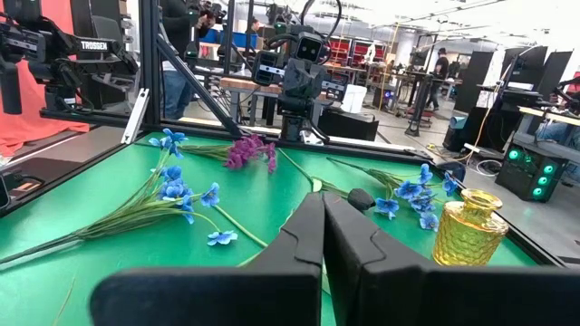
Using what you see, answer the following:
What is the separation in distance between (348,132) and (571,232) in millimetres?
1910

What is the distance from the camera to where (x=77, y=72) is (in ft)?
2.399

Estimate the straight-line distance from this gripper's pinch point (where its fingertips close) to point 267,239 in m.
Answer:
0.294

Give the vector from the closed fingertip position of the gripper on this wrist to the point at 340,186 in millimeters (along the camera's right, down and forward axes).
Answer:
(90, 33, 461)

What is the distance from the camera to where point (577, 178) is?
9.362ft

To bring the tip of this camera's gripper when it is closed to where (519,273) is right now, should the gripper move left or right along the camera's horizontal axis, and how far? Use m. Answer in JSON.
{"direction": "right", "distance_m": 0.016}

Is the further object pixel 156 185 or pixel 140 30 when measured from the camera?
pixel 140 30

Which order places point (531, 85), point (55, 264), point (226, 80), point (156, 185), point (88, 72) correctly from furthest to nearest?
point (531, 85) → point (226, 80) → point (88, 72) → point (156, 185) → point (55, 264)

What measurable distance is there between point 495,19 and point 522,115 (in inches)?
78.13

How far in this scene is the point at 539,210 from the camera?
2.613m

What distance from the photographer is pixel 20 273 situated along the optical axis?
0.286m

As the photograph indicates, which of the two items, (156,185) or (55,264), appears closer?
(55,264)

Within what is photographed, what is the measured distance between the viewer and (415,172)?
702mm

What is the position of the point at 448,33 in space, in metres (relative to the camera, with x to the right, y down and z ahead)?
(2.608, -2.076, 4.764)

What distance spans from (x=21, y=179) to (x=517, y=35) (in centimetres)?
591.4

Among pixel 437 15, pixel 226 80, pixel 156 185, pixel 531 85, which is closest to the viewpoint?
pixel 156 185

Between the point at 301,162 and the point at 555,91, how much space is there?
3.710 metres

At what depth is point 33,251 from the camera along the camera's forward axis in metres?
0.306

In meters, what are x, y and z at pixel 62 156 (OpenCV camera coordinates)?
(-1.871, -0.032, 2.409)

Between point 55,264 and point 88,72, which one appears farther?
point 88,72

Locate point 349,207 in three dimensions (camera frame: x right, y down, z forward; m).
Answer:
(0.019, 0.015, 0.090)

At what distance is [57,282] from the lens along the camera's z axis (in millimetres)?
280

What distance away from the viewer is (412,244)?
1.376 feet

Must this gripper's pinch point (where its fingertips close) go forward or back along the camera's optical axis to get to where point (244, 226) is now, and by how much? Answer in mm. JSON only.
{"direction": "forward", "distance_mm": 298}

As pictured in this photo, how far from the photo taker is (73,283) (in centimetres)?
28.1

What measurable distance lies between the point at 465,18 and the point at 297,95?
519.5 centimetres

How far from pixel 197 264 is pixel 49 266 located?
0.145m
